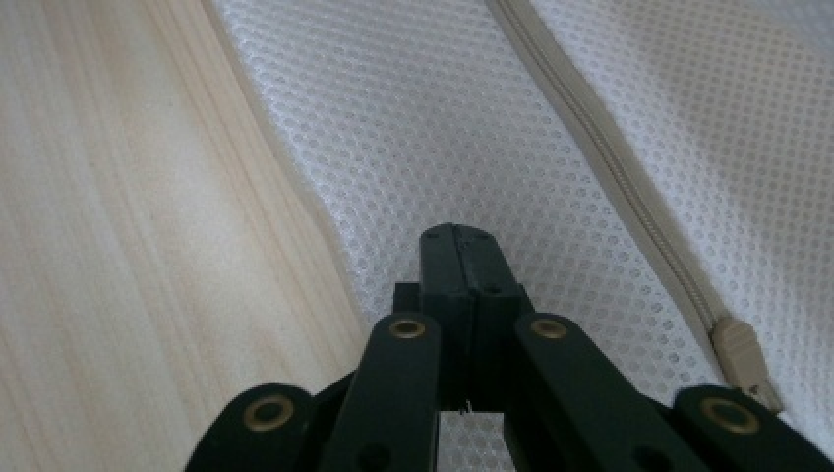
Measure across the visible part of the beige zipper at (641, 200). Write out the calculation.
Physical span: about 1.2 cm
Edge pixels: (619, 214), (658, 190)
Span in the image = sqrt((658 - 619)^2 + (214 - 190)^2) = 46 px
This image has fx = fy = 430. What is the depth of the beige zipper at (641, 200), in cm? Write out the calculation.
Depth = focal length * physical span / span in the image = 430 * 1.2 / 46 = 11.2 cm
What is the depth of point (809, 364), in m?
0.098
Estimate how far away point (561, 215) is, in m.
0.102
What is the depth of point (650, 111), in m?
0.113
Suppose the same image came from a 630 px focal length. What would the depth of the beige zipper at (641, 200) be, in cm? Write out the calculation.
Depth = focal length * physical span / span in the image = 630 * 1.2 / 46 = 16.4 cm
